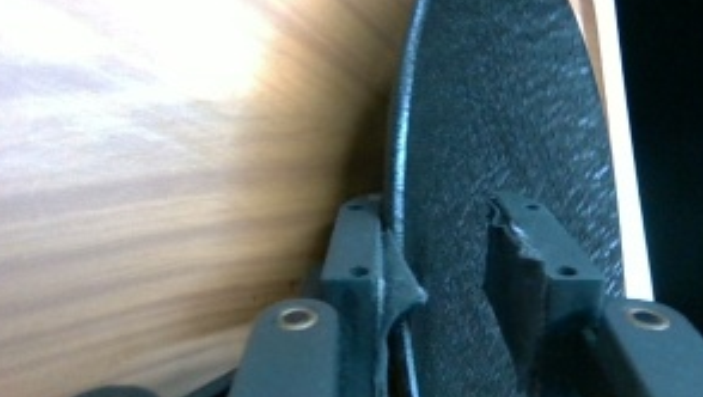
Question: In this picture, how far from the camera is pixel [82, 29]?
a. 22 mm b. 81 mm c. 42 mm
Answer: b.

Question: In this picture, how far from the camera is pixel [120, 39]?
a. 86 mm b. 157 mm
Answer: a.

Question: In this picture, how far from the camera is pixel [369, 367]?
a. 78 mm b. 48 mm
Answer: a.

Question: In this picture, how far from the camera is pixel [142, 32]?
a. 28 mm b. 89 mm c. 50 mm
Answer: b.

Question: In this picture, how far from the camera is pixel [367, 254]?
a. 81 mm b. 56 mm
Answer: a.

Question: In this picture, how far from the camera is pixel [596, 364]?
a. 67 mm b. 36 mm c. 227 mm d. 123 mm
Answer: a.

